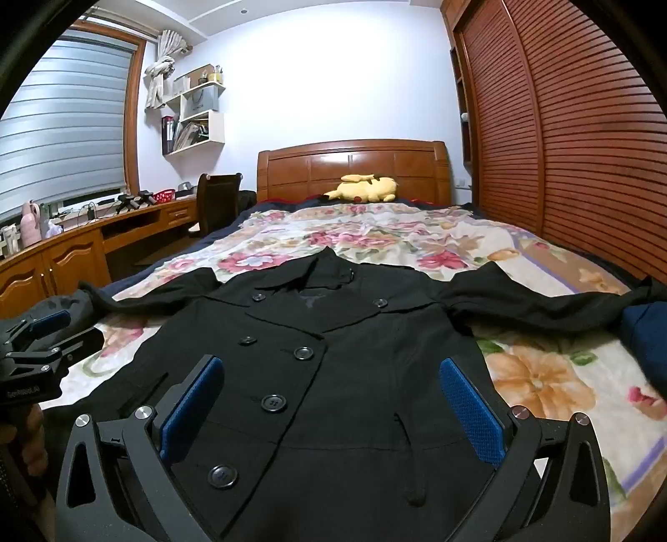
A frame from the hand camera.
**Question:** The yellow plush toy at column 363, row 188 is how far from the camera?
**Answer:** about 1.60 m

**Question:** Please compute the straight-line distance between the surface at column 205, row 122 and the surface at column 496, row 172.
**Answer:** about 2.20 m

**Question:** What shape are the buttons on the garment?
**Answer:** The buttons are round.

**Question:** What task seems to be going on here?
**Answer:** Someone seems to be using grippers to handle a coat laid out on the bed, probably to fold it.

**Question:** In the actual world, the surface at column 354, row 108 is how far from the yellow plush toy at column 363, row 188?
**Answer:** about 0.75 m

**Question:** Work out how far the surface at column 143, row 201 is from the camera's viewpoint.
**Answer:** about 1.37 m

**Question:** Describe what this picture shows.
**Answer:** A black buttoned coat is spread out on a bed with floral bedding in a bedroom, with gripper jaws in the foreground and a desk and wooden wardrobe to the sides.

